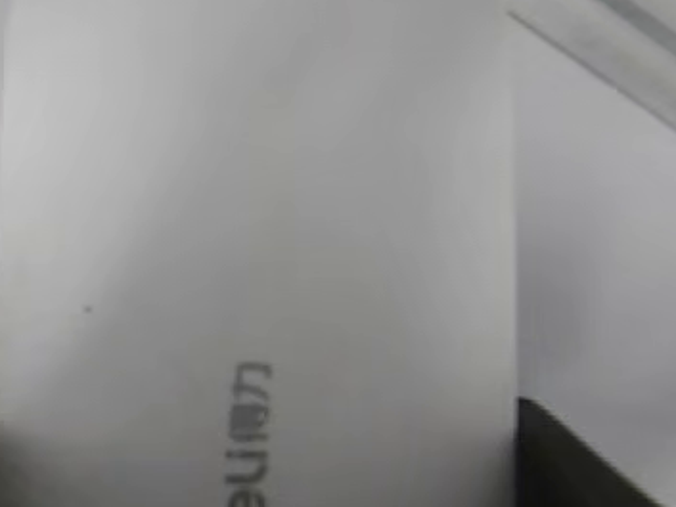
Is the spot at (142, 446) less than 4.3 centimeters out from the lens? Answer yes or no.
No.
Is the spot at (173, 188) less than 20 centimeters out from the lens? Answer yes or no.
Yes.
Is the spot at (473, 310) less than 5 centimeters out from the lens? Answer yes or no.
No.
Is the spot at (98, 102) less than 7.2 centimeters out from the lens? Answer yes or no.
No.
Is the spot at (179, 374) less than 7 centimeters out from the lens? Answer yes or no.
No.
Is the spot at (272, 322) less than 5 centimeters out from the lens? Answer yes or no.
No.
